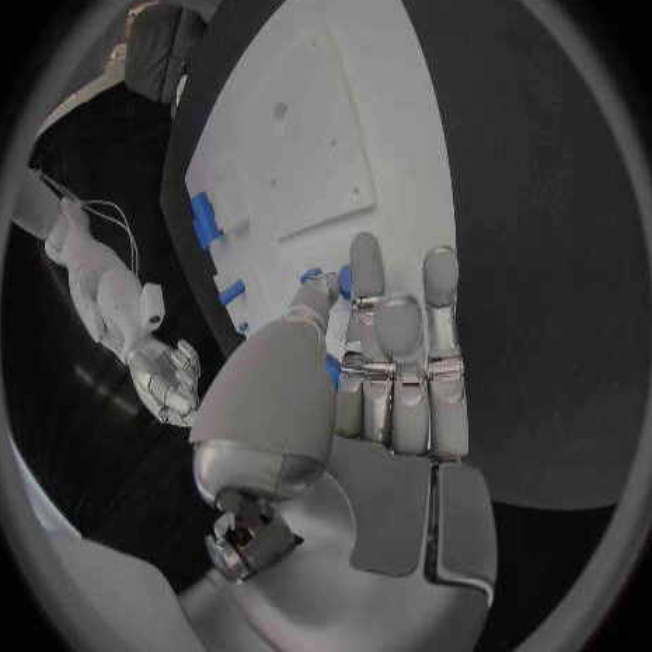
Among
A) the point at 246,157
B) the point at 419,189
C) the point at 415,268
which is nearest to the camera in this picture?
the point at 419,189

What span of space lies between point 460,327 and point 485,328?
0.066ft

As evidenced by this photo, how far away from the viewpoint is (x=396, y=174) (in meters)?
0.099

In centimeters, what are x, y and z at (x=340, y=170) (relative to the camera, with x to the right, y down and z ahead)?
(0.9, -8.4, 11.2)

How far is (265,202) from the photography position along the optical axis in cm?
16.8

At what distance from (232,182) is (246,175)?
3.1cm

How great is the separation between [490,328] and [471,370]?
0.127 feet

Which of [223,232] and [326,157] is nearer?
[326,157]

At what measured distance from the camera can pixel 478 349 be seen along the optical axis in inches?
4.81

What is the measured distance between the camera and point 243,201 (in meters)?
0.186

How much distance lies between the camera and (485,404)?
0.446ft

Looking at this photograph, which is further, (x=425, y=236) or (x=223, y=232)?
(x=223, y=232)

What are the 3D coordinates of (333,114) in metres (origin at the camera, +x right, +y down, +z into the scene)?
(0.004, -0.110, 0.094)

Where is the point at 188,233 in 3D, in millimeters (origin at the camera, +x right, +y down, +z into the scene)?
(-326, -176, 365)

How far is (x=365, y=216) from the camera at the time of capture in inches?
4.90

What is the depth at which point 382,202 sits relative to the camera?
0.371 feet

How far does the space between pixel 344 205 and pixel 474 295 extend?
0.344 feet

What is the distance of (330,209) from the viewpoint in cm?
13.1

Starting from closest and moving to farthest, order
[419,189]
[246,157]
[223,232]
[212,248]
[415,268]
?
[419,189] < [415,268] < [246,157] < [223,232] < [212,248]

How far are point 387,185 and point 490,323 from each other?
10.6 cm

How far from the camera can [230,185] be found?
0.185 meters

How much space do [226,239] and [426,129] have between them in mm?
270

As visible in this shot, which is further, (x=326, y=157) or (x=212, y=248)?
(x=212, y=248)
